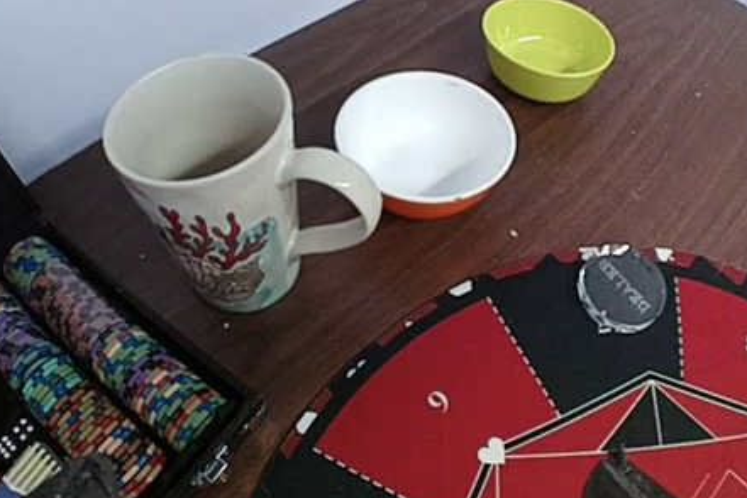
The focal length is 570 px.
[request] Tell me the distance between the camera and the mug at [199, 138].
[reply] About 317 mm
[request] Looking at the picture, what's the actual width of the mug at [199, 138]?
[reply] About 82 mm
[request] Length of the mug at [199, 138] (longest side)?
[reply] About 129 mm
[request] Between the green bowl at [549, 48] and the white bowl at [432, 136], what's the distance?
[reply] About 171 mm
